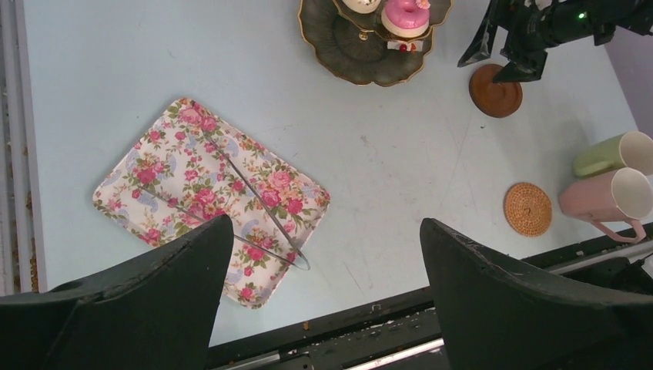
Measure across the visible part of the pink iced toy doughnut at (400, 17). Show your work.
Physical size ~ 6.8 cm
Edges: (381, 18), (429, 18)
Size in pixels = 429 - 381 = 48 px
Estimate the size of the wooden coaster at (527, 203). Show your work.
Physical size ~ 9.9 cm
Edges: (528, 183), (528, 236)
Size in pixels = 236 - 183 = 53 px
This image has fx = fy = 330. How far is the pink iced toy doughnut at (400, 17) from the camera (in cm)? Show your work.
Distance = focal length * physical size / size in pixels = 330 * 6.8 / 48 = 46.8 cm
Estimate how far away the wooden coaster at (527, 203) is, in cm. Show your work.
Distance = focal length * physical size / size in pixels = 330 * 9.9 / 53 = 61.6 cm
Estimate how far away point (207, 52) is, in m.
0.561
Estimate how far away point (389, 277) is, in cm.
53.4
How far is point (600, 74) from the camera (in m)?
0.703
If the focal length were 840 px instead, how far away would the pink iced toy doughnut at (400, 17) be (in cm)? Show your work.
Distance = focal length * physical size / size in pixels = 840 * 6.8 / 48 = 119.0 cm
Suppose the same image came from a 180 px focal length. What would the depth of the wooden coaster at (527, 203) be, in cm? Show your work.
Distance = focal length * physical size / size in pixels = 180 * 9.9 / 53 = 33.6 cm
